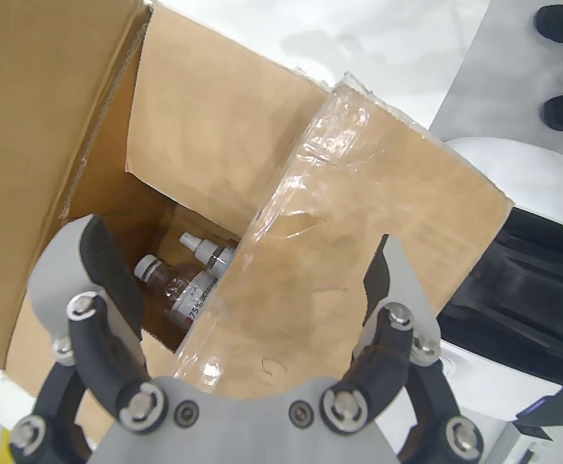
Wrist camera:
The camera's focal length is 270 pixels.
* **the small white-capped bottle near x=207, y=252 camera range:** 281mm.
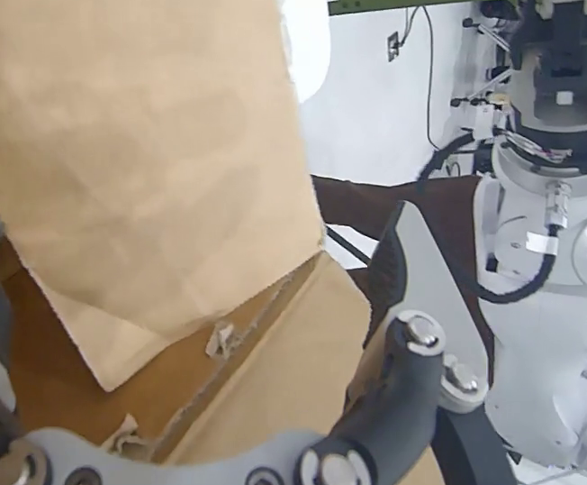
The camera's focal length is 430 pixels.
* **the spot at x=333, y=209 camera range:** 1217mm.
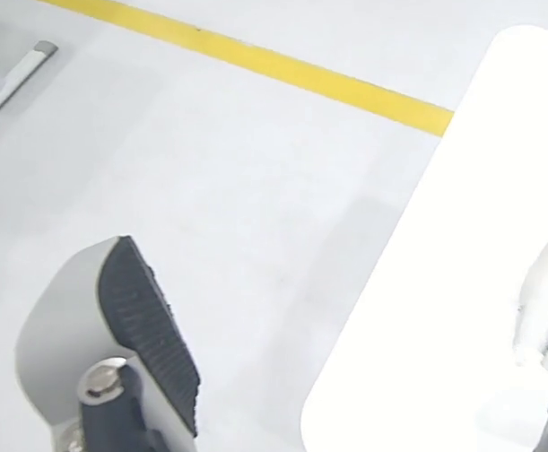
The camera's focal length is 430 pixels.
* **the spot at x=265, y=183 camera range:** 1200mm.
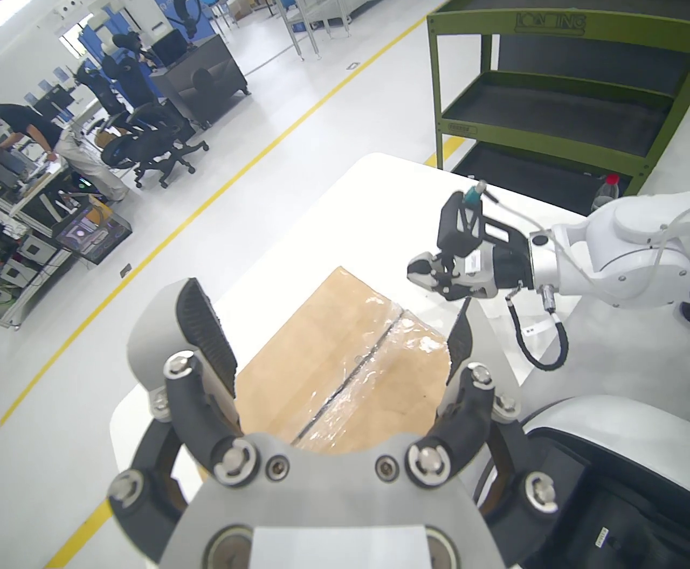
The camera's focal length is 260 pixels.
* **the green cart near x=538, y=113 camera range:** 822mm.
